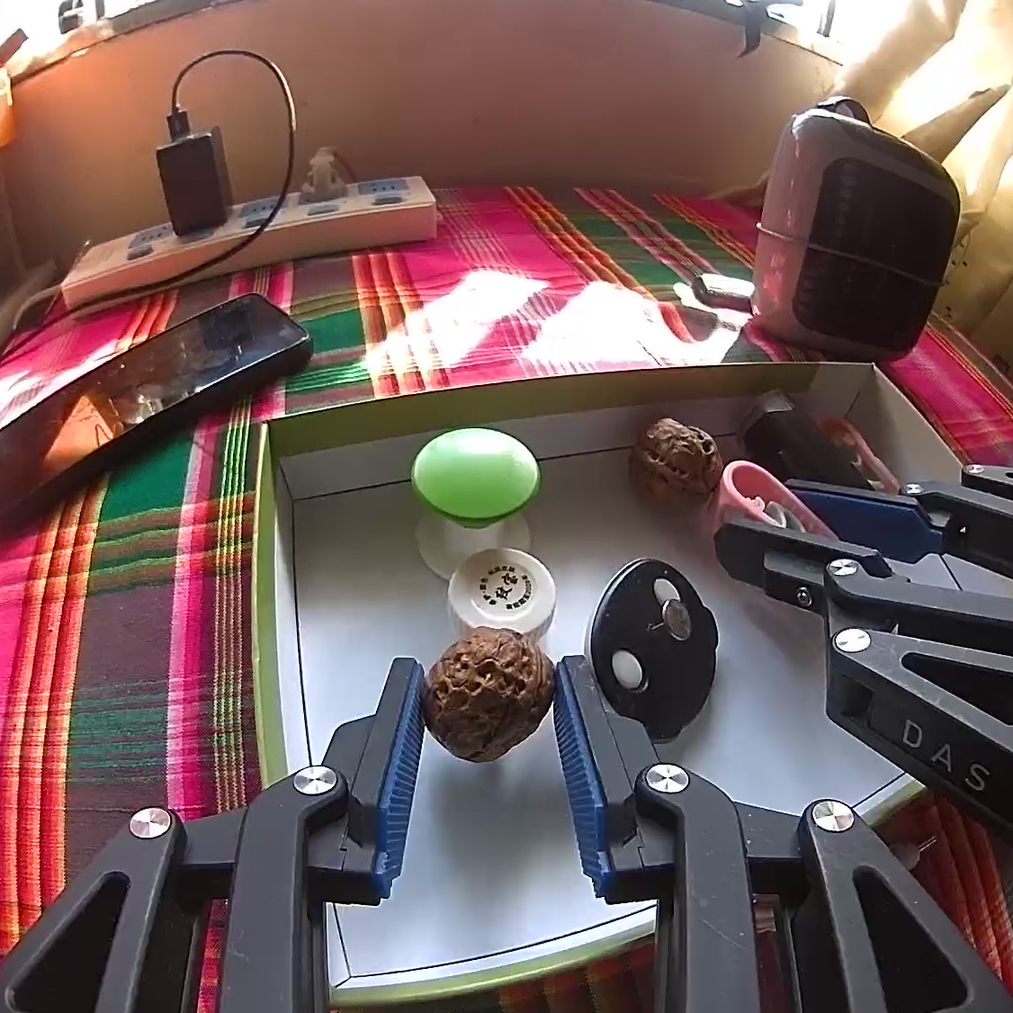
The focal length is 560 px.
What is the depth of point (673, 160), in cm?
41.9
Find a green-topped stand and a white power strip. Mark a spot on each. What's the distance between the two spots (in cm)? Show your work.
Green-topped stand: at (474, 479), depth ≈ 14.1 cm
White power strip: at (394, 210), depth ≈ 29.1 cm
Difference across the image ≈ 18.8 cm
Depth difference = 29.1 - 14.1 = 15.0 cm
Total distance = √(difference across the image² + depth difference²) = √(18.8² + 15.0²) = 24.1 cm
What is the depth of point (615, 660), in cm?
12.1
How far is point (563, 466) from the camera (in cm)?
18.5
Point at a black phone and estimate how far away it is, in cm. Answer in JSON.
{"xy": [209, 361], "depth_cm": 20.9}
